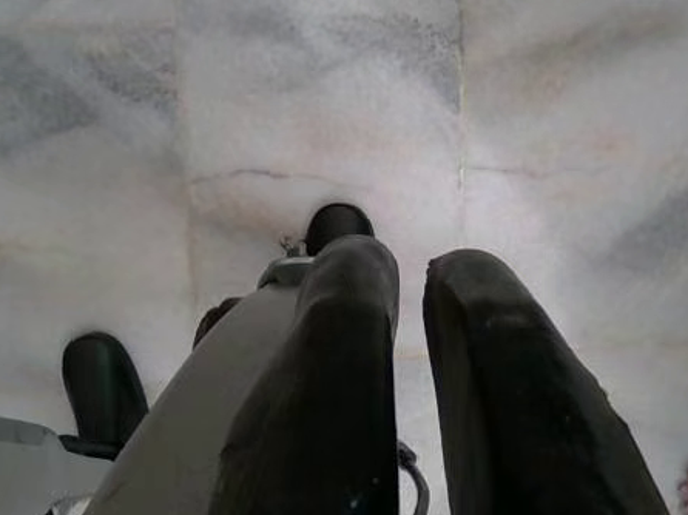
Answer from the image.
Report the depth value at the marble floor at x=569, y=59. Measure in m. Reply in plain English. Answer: Close to 0.617 metres.
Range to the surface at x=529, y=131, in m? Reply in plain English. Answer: About 0.626 metres.
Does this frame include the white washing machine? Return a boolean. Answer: false
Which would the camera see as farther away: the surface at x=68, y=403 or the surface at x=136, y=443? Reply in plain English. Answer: It would be the surface at x=68, y=403.
